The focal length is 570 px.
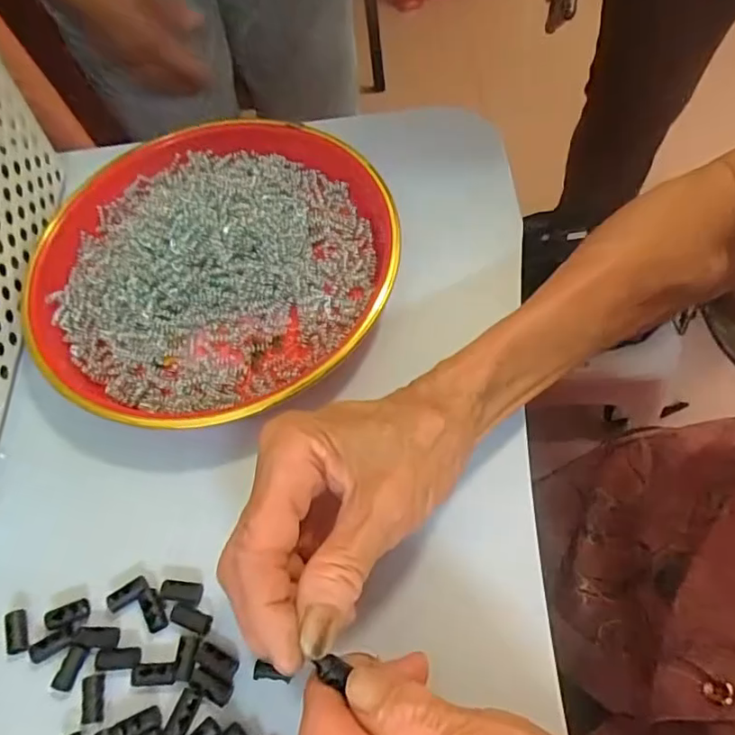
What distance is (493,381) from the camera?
0.816ft

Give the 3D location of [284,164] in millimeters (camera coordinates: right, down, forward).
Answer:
(-57, -139, 388)

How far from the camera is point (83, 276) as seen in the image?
0.357 m

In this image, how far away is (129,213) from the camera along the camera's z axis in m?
0.383

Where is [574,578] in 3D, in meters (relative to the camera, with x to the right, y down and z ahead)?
(0.142, 0.145, 0.389)

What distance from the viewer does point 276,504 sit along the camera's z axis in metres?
0.204

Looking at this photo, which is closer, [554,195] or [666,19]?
[666,19]

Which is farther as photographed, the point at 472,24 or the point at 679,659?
the point at 472,24

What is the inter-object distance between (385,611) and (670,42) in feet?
3.066

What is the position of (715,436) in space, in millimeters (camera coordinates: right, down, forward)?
(248, 49, 404)

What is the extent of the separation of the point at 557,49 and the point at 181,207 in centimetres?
105.0

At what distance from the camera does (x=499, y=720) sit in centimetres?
17.6

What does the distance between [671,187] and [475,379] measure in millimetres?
164

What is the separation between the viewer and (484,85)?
4.051ft

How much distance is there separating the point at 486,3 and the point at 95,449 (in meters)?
1.148

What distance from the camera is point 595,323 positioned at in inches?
10.95

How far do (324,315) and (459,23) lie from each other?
42.20 inches

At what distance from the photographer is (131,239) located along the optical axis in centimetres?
34.0

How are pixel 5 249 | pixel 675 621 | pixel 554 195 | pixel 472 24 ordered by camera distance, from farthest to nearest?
pixel 554 195
pixel 472 24
pixel 5 249
pixel 675 621

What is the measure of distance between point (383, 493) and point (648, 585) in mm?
244

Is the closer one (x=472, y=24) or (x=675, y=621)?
(x=675, y=621)

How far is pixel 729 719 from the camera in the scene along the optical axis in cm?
26.1

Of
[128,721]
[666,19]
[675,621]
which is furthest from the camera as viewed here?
[666,19]
